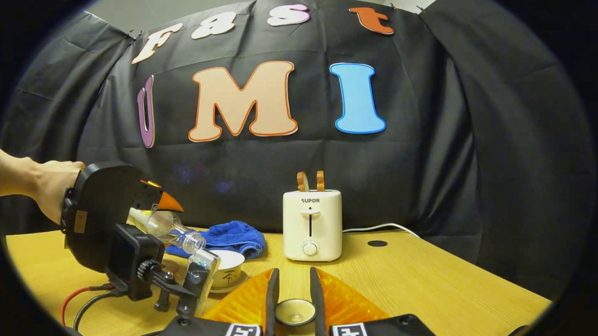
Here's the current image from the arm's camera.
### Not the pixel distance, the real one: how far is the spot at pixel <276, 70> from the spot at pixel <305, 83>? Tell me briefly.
Somewhere around 122 millimetres.

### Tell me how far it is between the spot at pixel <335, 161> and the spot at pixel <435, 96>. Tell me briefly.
Around 494 millimetres, point to point.

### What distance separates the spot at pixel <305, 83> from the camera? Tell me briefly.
I'd say 638 millimetres.

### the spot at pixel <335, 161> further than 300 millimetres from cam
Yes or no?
yes

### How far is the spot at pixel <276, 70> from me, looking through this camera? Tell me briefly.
Depth: 640 millimetres.

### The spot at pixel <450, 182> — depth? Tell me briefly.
Approximately 552 millimetres.

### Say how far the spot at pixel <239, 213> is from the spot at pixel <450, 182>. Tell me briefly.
They're about 759 millimetres apart.

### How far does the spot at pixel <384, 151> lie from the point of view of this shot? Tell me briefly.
606 millimetres or so.

